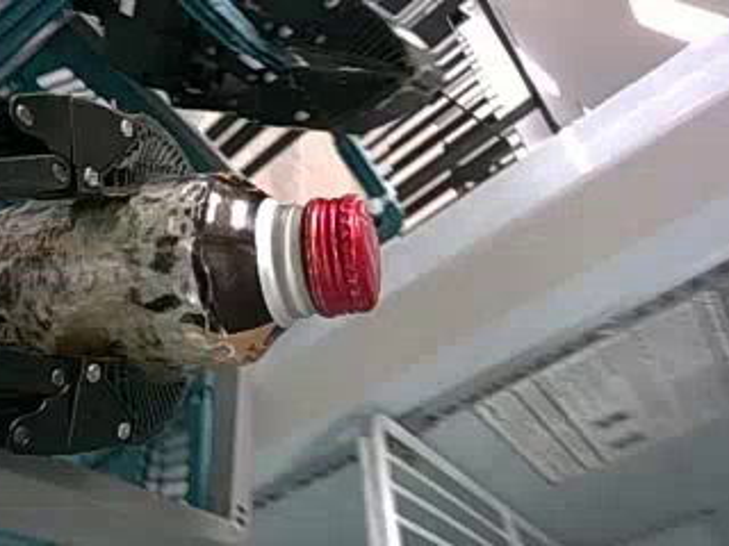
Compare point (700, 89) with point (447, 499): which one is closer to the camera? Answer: Point (700, 89)
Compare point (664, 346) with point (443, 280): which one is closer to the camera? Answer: Point (443, 280)
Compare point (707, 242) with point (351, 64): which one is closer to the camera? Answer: Point (351, 64)
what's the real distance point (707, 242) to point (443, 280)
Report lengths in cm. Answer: Around 12.4 cm
